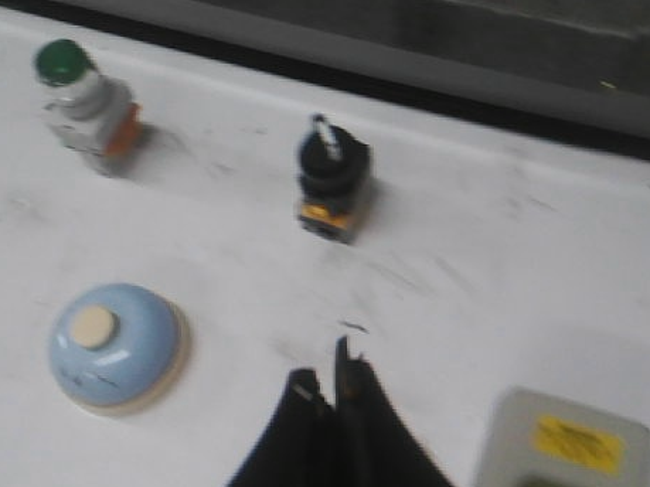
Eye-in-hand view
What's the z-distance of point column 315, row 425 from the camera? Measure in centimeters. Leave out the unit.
9.1
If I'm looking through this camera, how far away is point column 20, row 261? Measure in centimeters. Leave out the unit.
37.2
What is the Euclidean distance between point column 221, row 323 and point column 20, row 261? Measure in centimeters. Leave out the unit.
11.7
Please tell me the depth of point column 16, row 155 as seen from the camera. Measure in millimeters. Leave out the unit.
403
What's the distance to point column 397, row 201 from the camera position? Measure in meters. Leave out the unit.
0.368
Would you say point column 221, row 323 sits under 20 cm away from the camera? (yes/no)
no
